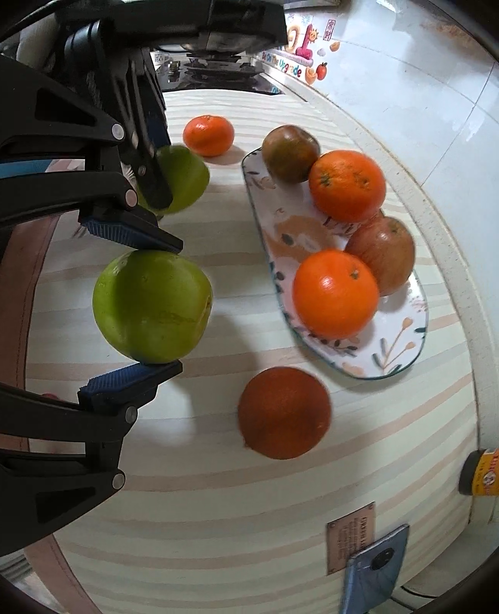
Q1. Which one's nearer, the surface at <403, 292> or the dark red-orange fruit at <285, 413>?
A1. dark red-orange fruit at <285, 413>

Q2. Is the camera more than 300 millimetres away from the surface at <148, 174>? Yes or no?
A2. no

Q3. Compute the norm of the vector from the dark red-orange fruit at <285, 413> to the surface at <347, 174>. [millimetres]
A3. 190

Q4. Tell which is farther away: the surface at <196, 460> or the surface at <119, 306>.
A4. surface at <196, 460>

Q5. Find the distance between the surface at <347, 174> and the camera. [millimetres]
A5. 165

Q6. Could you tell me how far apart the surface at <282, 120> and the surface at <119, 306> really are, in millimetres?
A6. 458

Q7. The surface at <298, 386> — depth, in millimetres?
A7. 115

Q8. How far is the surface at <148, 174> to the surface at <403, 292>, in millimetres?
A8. 236

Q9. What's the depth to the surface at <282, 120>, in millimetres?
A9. 345

